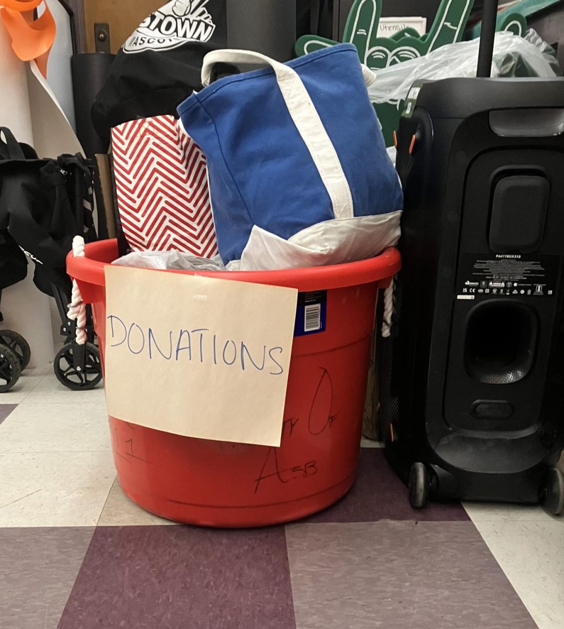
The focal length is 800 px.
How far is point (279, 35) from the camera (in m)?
1.788
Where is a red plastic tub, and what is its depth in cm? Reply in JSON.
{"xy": [306, 411], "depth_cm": 135.3}
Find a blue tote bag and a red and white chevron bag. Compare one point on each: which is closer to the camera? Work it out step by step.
Blue tote bag: pixel (293, 151), depth: about 129.4 cm
Red and white chevron bag: pixel (162, 187), depth: about 151.2 cm
Compare the depths: 129.4 < 151.2
Closer to the camera: blue tote bag
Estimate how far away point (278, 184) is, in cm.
130.2
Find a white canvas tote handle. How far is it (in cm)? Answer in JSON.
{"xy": [300, 120], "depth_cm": 129.6}
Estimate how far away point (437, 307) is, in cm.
141.1
